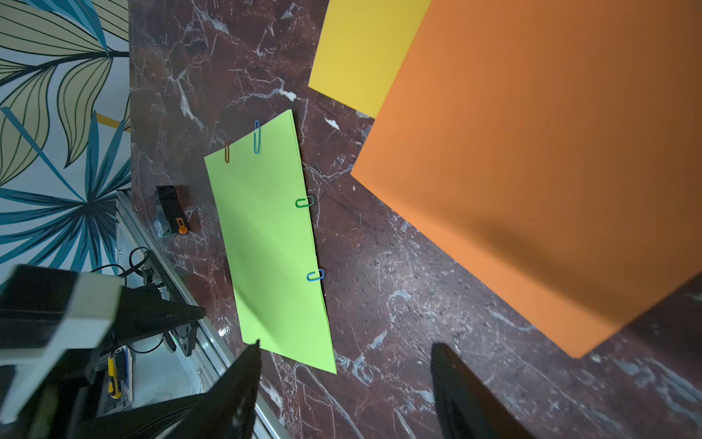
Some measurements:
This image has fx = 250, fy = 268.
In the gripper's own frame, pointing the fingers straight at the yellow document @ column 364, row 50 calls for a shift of 1.1 centimeters right and 10.6 centimeters up.
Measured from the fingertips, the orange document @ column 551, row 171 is 11.7 centimeters away.
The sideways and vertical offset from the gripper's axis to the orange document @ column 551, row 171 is 9.2 centimeters right and 5.5 centimeters up.
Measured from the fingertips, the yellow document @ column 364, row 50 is 16.2 centimeters away.
